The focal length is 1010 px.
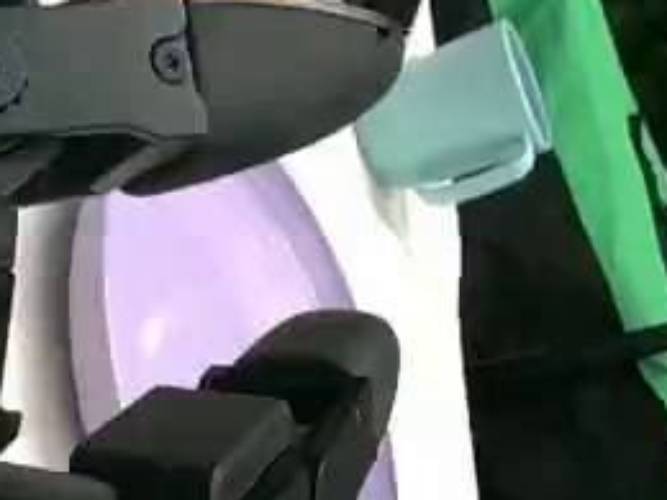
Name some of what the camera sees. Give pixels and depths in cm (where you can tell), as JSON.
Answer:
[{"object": "plate", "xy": [168, 303], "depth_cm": 33.1}, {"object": "mug", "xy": [450, 116]}]

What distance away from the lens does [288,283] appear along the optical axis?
40.9cm

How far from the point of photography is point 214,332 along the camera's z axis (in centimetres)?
35.4

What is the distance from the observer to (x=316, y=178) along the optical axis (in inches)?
19.32

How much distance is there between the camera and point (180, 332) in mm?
334
